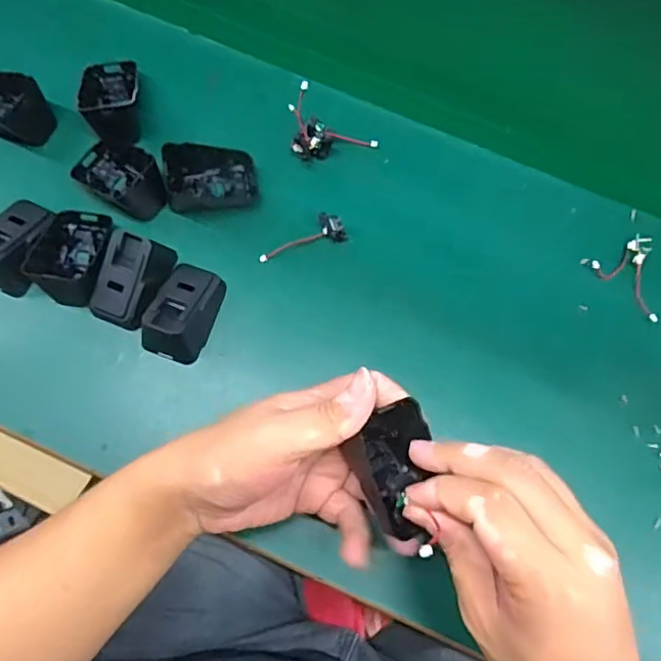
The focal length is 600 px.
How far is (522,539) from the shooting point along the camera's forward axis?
261 mm

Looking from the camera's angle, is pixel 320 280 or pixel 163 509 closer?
pixel 163 509

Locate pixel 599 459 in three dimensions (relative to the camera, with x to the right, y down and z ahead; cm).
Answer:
(19.0, 9.2, 42.1)

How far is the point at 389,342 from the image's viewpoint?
45.6 centimetres

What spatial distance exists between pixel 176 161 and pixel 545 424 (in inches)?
13.09

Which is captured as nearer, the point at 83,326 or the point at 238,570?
the point at 83,326

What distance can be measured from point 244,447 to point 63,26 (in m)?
0.403

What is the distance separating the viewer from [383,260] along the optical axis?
1.520ft

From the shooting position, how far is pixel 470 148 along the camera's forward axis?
0.481 metres

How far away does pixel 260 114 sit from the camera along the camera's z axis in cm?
48.0

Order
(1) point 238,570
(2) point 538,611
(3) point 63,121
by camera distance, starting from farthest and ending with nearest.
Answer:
(1) point 238,570 → (3) point 63,121 → (2) point 538,611

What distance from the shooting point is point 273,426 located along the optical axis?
1.012 feet

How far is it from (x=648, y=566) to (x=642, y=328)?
0.166m

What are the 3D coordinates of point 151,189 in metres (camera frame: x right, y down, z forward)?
(-0.136, -0.107, 0.455)

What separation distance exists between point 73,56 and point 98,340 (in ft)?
0.776

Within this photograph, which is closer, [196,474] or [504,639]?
[504,639]

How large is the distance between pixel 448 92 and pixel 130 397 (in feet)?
1.321

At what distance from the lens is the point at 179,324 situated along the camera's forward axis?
404mm

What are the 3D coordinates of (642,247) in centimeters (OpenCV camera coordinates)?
(23.5, -6.3, 44.8)

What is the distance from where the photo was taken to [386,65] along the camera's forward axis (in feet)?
1.835

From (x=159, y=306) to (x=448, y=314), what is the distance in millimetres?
216

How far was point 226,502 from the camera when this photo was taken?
0.321 m

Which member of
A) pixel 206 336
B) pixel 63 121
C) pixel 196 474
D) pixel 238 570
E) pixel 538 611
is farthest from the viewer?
pixel 238 570
